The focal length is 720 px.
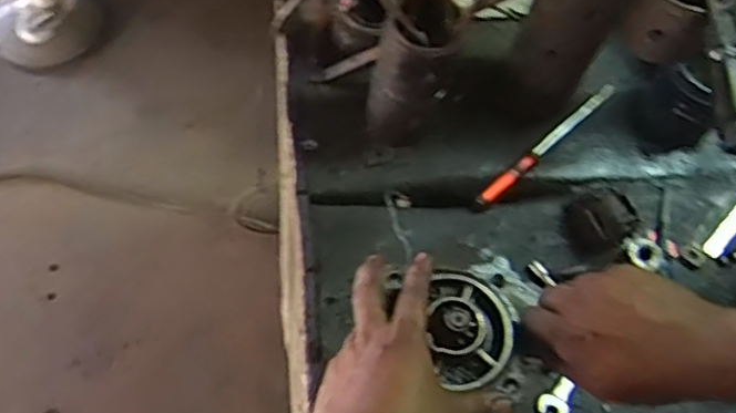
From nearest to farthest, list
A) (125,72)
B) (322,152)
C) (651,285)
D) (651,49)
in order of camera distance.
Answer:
1. (651,285)
2. (651,49)
3. (322,152)
4. (125,72)

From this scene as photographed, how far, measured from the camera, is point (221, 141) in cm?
181.1

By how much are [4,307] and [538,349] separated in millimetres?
1398

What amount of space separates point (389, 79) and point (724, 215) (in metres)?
0.426

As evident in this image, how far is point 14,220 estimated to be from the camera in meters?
1.654

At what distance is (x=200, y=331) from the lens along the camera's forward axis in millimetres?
1583

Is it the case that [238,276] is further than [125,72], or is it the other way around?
[125,72]

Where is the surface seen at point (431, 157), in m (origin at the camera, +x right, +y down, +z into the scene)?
(0.075, -0.057, 0.847)

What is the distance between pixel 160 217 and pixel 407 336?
4.120 feet

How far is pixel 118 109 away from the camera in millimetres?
1788

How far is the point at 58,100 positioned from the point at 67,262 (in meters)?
0.426

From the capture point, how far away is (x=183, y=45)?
1.786 metres

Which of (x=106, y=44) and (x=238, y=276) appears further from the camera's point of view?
(x=106, y=44)

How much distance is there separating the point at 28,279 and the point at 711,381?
151.8 cm

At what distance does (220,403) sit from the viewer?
1.529 metres

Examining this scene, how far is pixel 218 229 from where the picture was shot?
1.639 meters

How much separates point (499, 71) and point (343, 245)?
0.311 meters

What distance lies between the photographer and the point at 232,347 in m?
1.567

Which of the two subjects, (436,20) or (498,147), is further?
(498,147)

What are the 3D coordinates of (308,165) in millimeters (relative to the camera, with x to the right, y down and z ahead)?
(-67, -46, 818)

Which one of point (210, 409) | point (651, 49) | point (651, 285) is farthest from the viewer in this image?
point (210, 409)

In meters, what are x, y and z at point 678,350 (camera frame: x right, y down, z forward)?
(0.209, 0.097, 0.486)

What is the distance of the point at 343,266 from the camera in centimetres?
77.0
